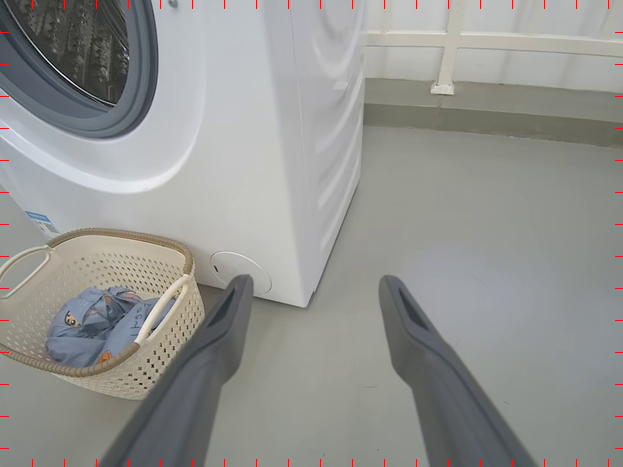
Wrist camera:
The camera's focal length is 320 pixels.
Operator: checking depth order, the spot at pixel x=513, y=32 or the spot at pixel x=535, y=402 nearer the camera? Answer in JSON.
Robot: {"value": "spot at pixel x=535, y=402"}
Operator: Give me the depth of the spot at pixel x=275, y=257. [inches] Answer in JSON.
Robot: {"value_in": 17}
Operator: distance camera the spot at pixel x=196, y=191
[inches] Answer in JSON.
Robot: {"value_in": 16}
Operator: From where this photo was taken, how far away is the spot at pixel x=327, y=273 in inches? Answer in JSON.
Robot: {"value_in": 23}
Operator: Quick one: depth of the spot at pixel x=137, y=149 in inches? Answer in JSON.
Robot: {"value_in": 16}
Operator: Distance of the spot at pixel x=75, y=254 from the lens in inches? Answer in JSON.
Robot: {"value_in": 21}
